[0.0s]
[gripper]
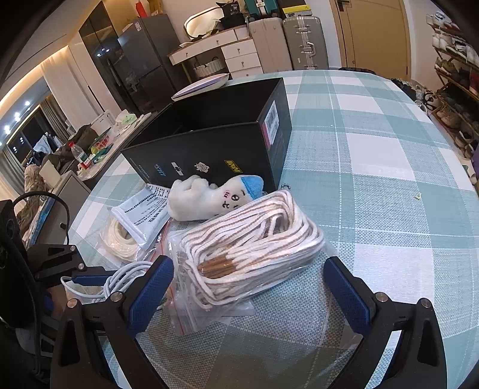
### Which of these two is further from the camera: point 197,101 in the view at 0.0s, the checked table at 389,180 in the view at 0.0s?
point 197,101 in the view at 0.0s

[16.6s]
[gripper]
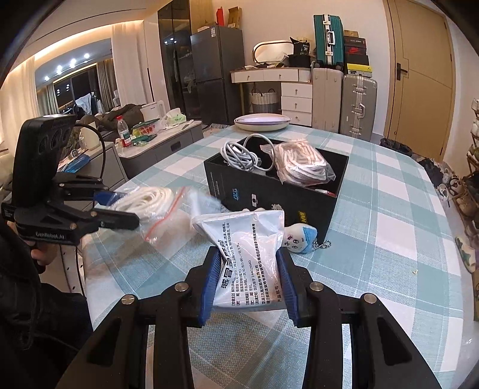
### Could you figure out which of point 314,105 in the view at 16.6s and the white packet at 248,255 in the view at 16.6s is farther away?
point 314,105 in the view at 16.6s

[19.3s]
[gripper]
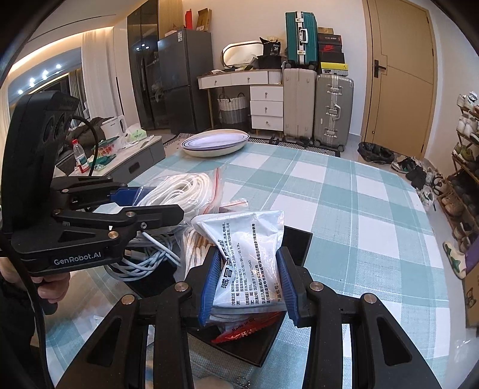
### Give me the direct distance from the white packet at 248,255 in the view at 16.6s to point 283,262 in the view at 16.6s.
0.9 in

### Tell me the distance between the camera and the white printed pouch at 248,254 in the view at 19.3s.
4.6 in

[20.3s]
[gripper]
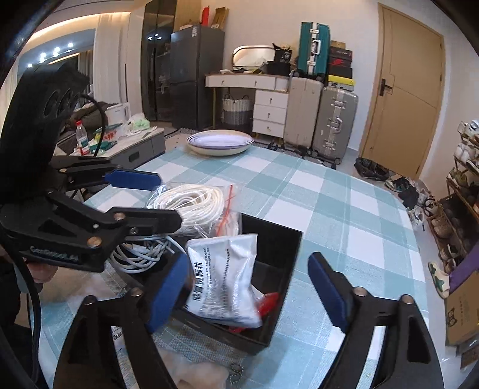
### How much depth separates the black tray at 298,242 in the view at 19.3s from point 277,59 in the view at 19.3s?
46.2 in

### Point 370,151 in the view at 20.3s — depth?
70.4 in

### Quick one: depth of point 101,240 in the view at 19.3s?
3.0 in

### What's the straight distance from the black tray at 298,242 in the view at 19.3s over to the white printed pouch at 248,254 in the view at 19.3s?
2.4 in

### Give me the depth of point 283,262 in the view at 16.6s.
4.0 in

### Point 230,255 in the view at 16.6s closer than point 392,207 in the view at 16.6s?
yes

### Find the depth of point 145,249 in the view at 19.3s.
5.7 in

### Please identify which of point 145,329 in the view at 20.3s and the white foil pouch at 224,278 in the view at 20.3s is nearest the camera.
point 145,329 in the view at 20.3s

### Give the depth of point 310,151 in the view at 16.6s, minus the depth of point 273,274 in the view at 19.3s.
4.0 in

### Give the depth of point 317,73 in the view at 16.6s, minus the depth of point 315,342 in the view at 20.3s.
46.6 in

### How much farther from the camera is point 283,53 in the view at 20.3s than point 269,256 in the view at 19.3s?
45.7 in

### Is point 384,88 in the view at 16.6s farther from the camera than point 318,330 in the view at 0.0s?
yes

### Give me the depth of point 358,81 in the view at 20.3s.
54.9 in

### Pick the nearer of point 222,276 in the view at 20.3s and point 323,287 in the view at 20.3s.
point 323,287 in the view at 20.3s

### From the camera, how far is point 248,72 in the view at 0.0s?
58.9 in

